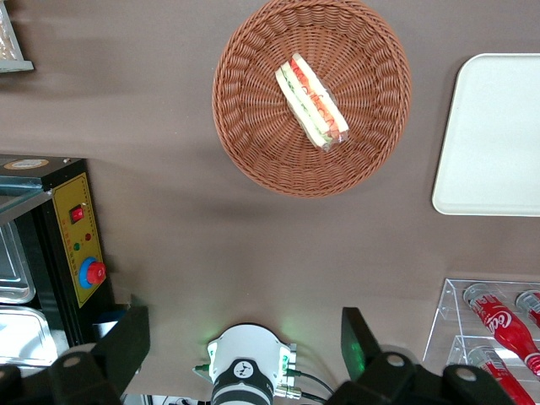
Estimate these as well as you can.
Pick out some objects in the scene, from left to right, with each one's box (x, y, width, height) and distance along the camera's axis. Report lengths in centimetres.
- brown wicker basket: [213, 0, 198, 197]; 49.3 cm
- wrapped sandwich: [275, 53, 73, 98]; 44.8 cm
- white rectangular tray: [432, 54, 108, 162]; 56.0 cm
- red soda bottle: [463, 284, 77, 92]; 54.6 cm
- red soda bottle: [467, 346, 68, 59]; 59.3 cm

